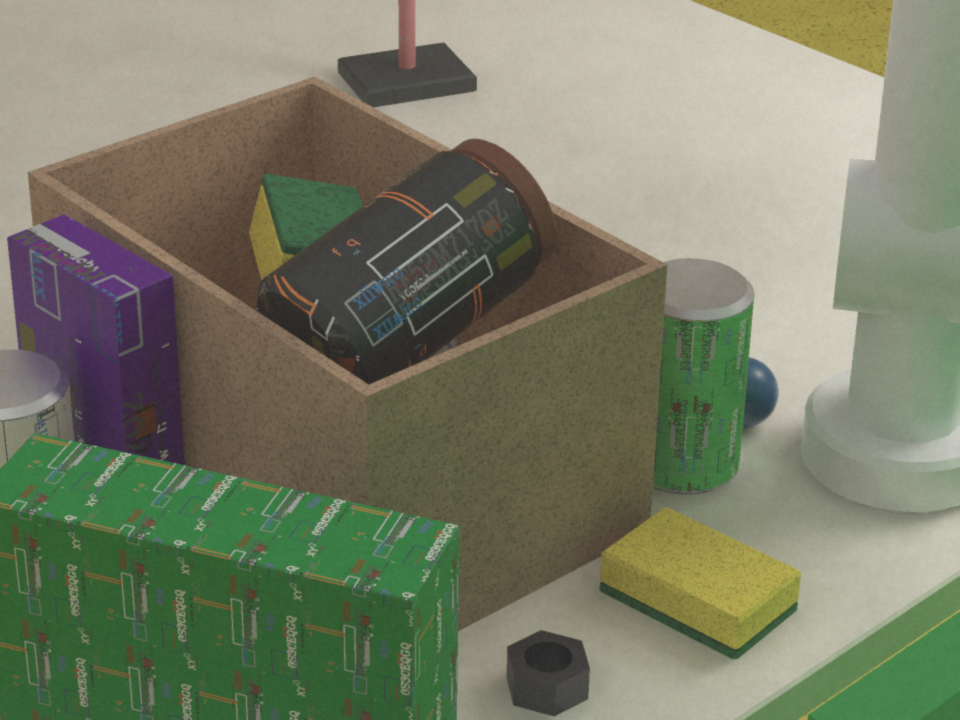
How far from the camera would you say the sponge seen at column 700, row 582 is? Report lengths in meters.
1.22 m
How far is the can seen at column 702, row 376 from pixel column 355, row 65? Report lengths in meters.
0.60 m
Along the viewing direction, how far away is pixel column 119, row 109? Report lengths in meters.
1.75 m
